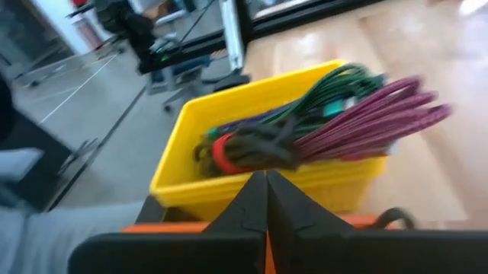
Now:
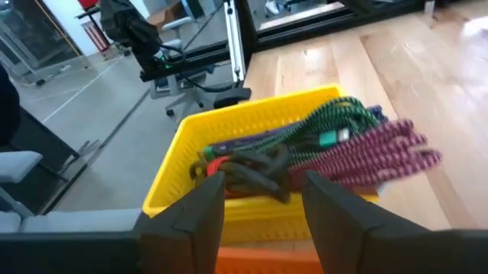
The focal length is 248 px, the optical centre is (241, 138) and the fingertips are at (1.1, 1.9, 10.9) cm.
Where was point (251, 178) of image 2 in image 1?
[259, 148]
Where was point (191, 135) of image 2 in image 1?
[193, 119]
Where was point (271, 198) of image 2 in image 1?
[280, 168]
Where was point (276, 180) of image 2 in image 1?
[286, 146]
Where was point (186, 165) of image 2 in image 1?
[190, 149]
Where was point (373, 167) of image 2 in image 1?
[380, 127]
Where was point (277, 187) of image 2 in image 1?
[288, 154]
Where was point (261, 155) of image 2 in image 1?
[267, 126]
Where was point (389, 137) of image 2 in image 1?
[395, 97]
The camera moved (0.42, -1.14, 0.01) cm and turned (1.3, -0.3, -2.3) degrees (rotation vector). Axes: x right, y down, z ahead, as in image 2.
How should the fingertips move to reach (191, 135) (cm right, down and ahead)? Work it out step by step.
In image 1: (193, 119)
Lens distortion: small
Corrected for the turn = (193, 119) rotated by (-1.3, 0.3, 2.3) degrees = (195, 123)
Parallax in y = 123 − 135 = -12 px
Pixels from centre = 123 − 138 = -15 px
Depth = (focal length × move down − pixels from centre × move ahead) / parallax = (248 × (-1.14) − (-15) × 0.01) / (-12) = (-282.72 − (-0.15)) / (-12) = -282.57 / (-12) = 23.5 cm
Right of the camera = (x − centre x) × depth / focal length = (191 − 241) × 23.5 / 248 = -4.7 cm
Down from the camera = (y − centre y) × depth / focal length = (135 − 138) × 23.5 / 248 = -0.3 cm
Offset = (right, down, depth) − fingertips = (-4.7, -0.3, 23.5) − (1.1, 1.9, 10.9) = (-5.8, -2.2, 12.6) cm
Would closing now pinch that exact spot? no
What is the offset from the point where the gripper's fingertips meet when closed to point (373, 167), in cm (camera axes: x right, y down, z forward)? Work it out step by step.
In image 1: (380, 127)
Lens distortion: small
Corrected for the turn = (380, 127) rotated by (-1.3, 0.3, 2.3) degrees = (382, 138)
Parallax in y = 138 − 167 = -29 px
Pixels from centre = 138 − 138 = 0 px
Depth = (focal length × move down − pixels from centre × move ahead) / parallax = (248 × (-1.14) − 0 × 0.01) / (-29) = (-282.72 − 0) / (-29) = -282.72 / (-29) = 9.7 cm
Right of the camera = (x − centre x) × depth / focal length = (373 − 241) × 9.7 / 248 = 5.2 cm
Down from the camera = (y − centre y) × depth / focal length = (167 − 138) × 9.7 / 248 = 1.1 cm
Offset = (right, down, depth) − fingertips = (5.2, 1.1, 9.7) − (1.1, 1.9, 10.9) = (4.1, -0.8, -1.2) cm
Would closing now pinch that exact spot? maybe
